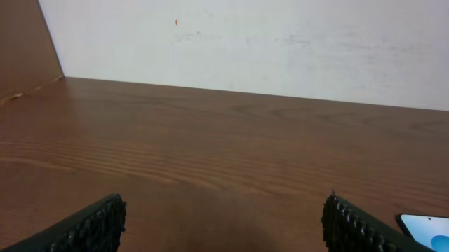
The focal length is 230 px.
Q: Do I correct left or right to get aligned with the phone?
A: Right
Q: Along the gripper frame's vertical axis, how far is the phone from where the gripper points?
A: Down by 15.6 cm
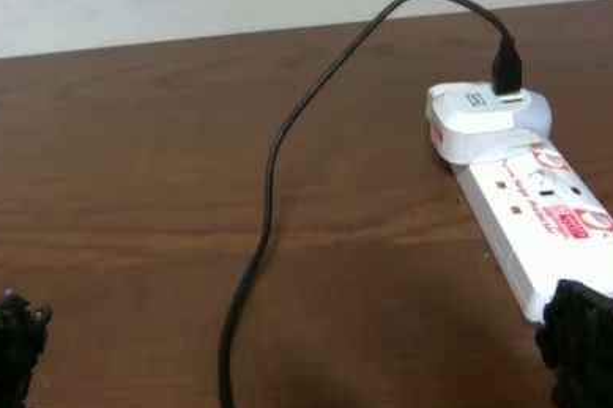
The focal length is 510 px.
Q: Do I correct left or right to get aligned with the white adapter at (x=558, y=240)?
A: Right
